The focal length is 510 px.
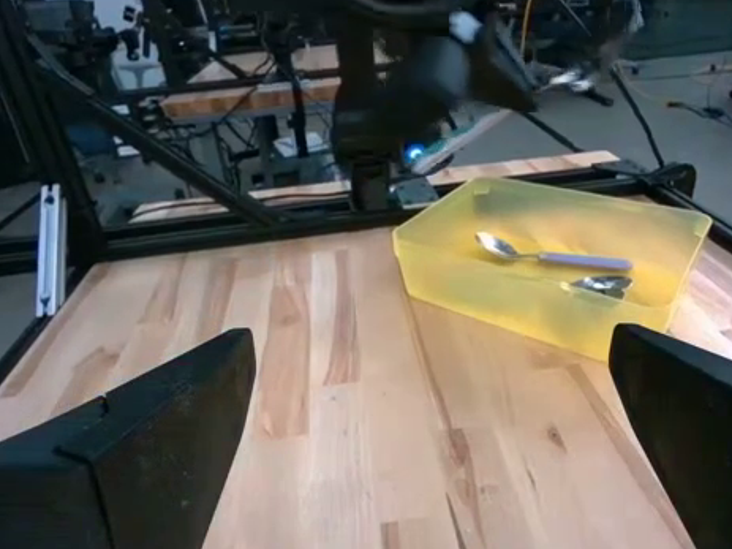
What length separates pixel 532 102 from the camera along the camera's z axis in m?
0.331

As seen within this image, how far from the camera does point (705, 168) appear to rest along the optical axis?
2.866 m

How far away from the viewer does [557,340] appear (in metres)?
0.427

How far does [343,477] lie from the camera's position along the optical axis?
34.6 centimetres

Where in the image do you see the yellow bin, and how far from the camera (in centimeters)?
(557, 263), 54.4 centimeters

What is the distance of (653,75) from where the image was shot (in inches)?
183.08

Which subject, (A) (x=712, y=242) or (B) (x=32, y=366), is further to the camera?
(A) (x=712, y=242)

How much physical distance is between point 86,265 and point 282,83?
117.8cm

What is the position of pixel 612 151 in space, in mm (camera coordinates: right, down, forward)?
(1596, -797, 3237)

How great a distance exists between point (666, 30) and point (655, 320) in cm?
577.7

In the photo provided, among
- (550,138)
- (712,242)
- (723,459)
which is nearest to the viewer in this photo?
(723,459)

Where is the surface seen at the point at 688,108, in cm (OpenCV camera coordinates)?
(251.8, -129.5, 385.1)

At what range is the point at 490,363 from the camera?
16.73 inches

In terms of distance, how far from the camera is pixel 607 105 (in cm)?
411.3

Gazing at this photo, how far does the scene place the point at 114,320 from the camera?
546 mm

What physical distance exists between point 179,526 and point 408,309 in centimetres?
43.1

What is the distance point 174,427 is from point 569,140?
3.796m

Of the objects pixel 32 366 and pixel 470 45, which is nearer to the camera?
pixel 470 45
